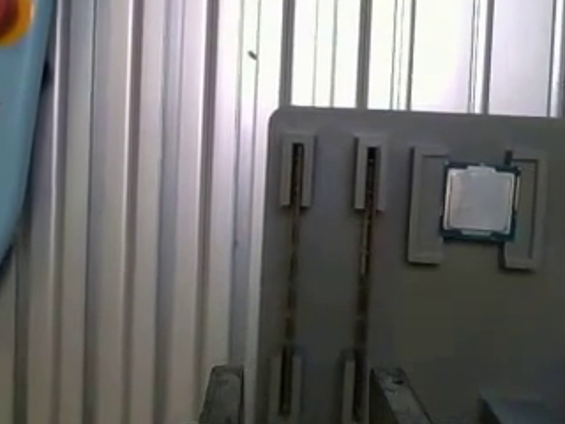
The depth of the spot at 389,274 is 355 millimeters.
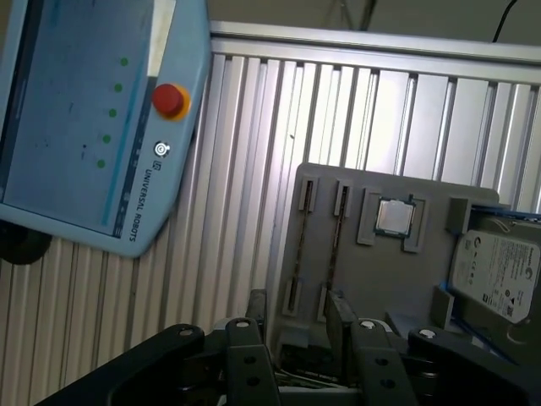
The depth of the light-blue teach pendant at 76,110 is 356 millimeters.
